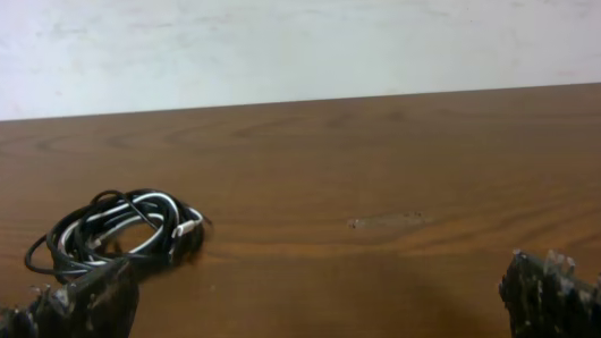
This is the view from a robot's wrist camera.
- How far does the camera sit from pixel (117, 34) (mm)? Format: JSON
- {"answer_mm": 569}
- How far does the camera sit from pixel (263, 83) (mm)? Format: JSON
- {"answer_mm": 597}
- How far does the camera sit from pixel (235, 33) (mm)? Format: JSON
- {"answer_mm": 556}
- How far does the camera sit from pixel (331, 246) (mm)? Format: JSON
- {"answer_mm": 330}
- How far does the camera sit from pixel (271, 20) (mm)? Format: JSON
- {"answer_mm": 543}
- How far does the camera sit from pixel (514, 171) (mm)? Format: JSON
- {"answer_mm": 393}
